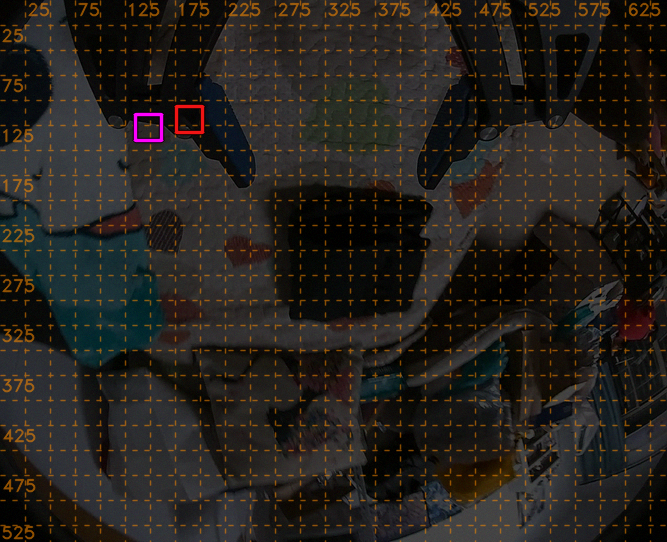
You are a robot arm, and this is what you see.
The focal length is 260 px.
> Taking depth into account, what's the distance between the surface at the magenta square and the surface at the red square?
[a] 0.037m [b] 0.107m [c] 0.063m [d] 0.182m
[d] 0.182m
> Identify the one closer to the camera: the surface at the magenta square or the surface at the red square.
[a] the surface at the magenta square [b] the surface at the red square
[b] the surface at the red square
